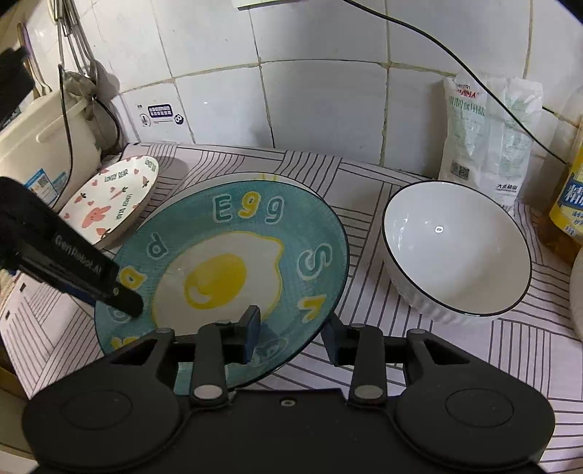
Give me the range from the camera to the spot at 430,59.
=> 18.7 cm
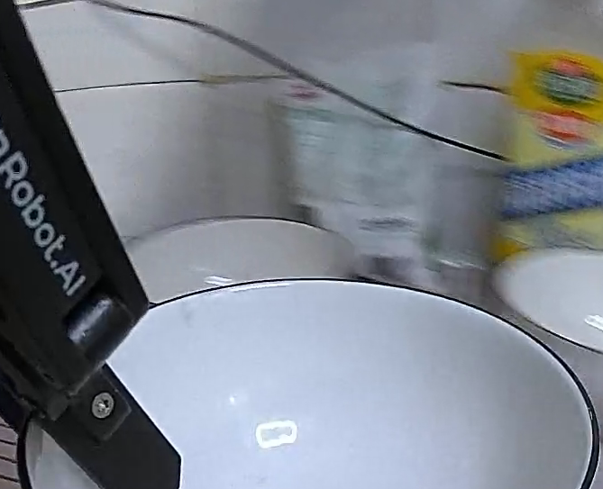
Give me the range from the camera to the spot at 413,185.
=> 40.7 cm
